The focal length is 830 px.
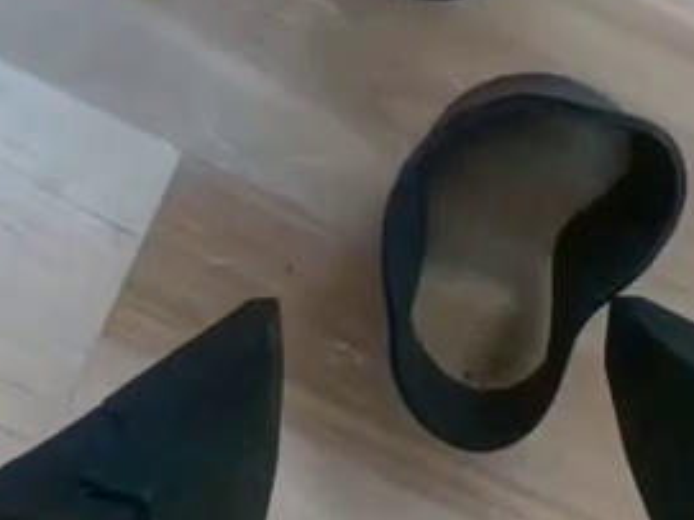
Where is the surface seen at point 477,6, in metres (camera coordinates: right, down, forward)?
(0.020, -0.039, 0.123)

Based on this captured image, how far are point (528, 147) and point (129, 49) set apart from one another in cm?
6.3

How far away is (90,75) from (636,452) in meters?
0.095

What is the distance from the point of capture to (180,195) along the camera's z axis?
13.1cm

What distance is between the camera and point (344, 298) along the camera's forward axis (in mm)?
132

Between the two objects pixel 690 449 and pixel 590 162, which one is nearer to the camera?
pixel 690 449

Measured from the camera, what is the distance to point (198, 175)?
5.12 inches

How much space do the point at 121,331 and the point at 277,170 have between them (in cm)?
3.6

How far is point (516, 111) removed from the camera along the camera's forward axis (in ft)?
0.403

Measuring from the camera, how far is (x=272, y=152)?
0.129 metres

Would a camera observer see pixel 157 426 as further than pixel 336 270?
No

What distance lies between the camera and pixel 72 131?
13.0 cm

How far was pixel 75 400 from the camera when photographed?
0.451 feet

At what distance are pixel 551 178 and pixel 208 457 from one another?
74mm

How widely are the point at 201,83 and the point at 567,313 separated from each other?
0.066 meters

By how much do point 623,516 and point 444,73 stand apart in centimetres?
7.6

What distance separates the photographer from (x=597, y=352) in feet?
0.429

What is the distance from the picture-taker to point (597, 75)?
12.3 cm

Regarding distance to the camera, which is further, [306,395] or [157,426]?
[306,395]

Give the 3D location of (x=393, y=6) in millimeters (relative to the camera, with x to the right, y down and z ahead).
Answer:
(7, -39, 124)

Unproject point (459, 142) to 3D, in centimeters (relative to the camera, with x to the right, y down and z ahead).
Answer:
(1.7, -1.8, 12.4)
